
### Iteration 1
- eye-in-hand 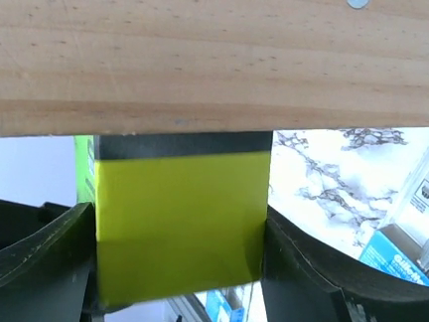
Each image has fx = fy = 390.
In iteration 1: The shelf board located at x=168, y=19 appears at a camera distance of 3.2 inches.
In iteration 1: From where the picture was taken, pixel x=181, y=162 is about 4.5 inches away.

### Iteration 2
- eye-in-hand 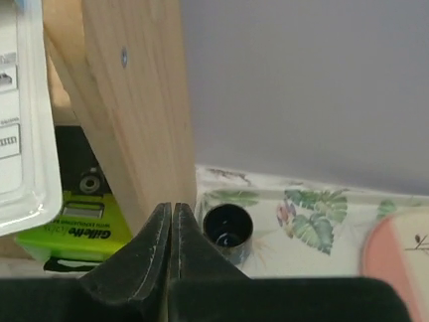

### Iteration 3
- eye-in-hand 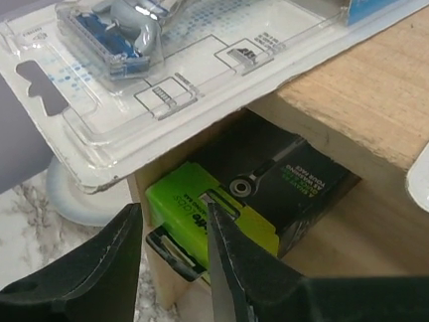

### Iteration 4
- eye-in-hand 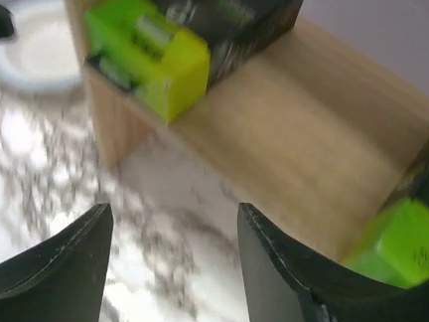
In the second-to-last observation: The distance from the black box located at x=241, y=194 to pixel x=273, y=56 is 6.7 inches.
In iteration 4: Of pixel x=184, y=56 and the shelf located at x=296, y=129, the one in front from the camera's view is pixel x=184, y=56.
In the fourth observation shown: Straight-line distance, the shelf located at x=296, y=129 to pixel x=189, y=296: 9.8 inches.
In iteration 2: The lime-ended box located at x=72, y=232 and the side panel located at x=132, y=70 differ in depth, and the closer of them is the side panel.
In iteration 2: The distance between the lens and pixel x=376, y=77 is 17.7 inches.
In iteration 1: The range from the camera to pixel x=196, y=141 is 4.5 inches.
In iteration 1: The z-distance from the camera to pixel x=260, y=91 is 3.8 inches.
